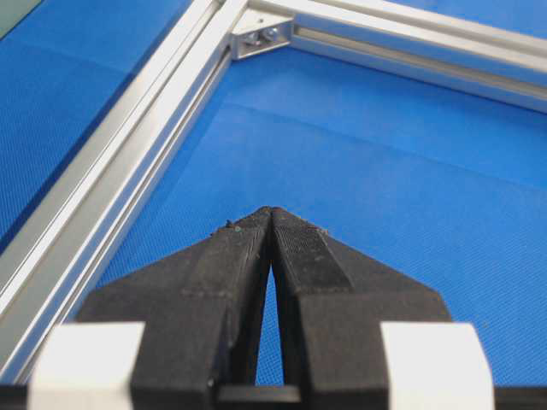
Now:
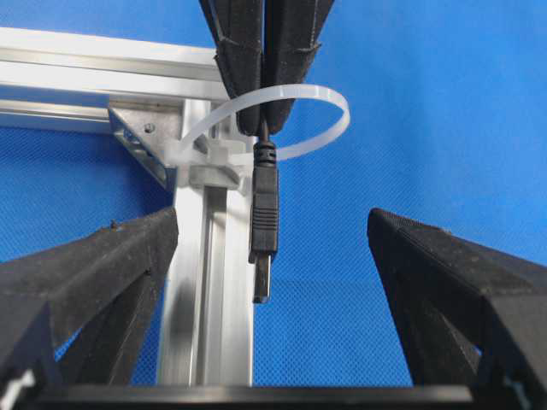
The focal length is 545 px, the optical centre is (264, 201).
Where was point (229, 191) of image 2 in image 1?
out of view
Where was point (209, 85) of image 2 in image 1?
out of view
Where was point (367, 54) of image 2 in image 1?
out of view
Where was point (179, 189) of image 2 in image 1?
out of view
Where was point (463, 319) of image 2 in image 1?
on the gripper
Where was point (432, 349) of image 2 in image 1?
on the gripper
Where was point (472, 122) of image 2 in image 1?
out of view
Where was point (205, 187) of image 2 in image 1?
out of view
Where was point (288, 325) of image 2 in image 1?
out of view
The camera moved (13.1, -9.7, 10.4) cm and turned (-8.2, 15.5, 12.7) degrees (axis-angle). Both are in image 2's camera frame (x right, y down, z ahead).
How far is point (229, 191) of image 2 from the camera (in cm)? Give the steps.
Same point in image 1: out of view, so can't triangulate
Depth: about 20.1 cm
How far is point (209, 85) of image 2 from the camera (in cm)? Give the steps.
Same point in image 1: out of view, so can't triangulate
Depth: about 22.2 cm
